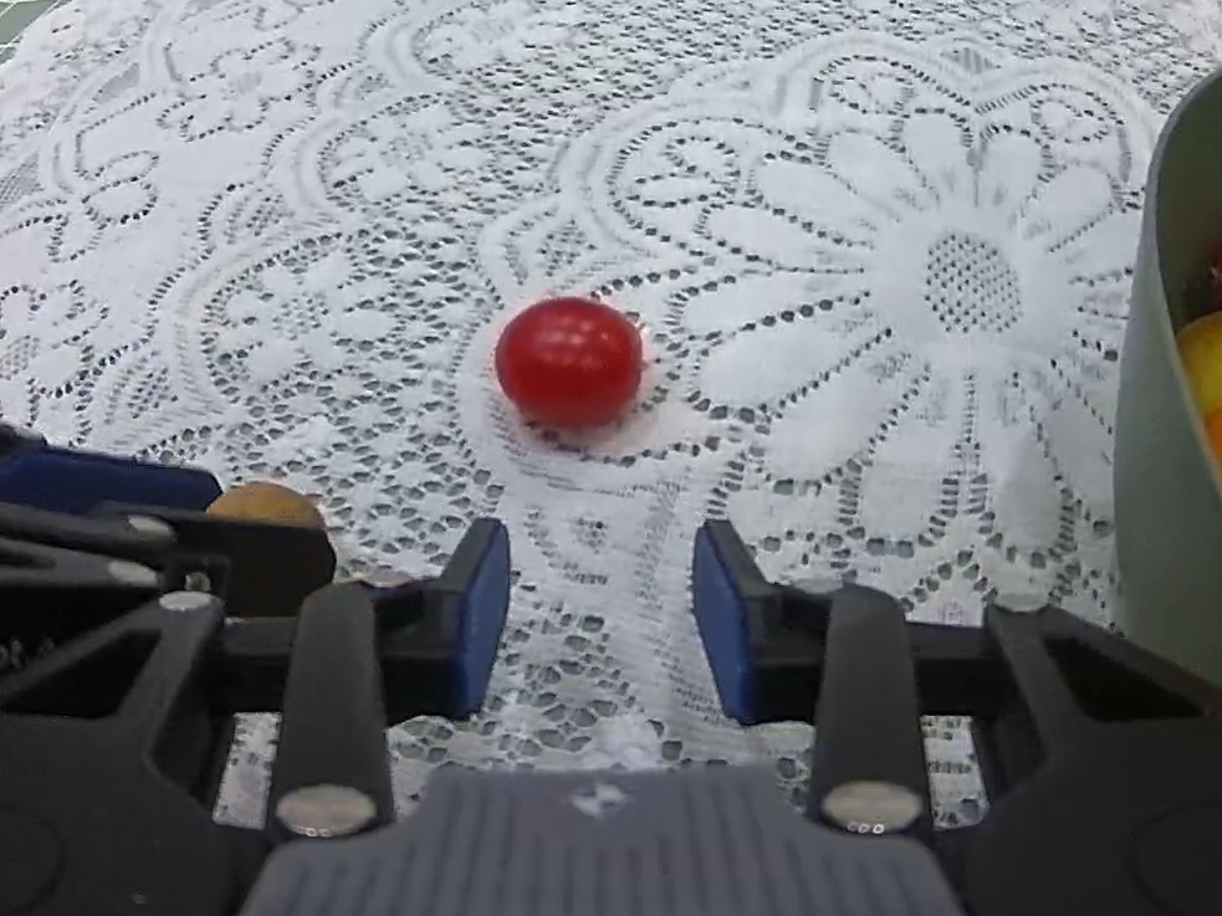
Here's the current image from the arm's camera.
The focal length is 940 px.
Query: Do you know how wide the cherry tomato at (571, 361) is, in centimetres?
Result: To fit around the cherry tomato at (571, 361), the fingers should spread 3.4 centimetres.
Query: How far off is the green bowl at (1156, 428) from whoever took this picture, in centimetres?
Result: The camera sees the green bowl at (1156, 428) at a depth of 11.8 centimetres.
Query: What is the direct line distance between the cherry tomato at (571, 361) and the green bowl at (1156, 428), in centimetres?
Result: Measured in 3D, the distance from the cherry tomato at (571, 361) to the green bowl at (1156, 428) is 12.2 centimetres.
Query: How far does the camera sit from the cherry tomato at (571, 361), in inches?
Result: Seen from the camera, the cherry tomato at (571, 361) lies at a depth of 8.0 inches.
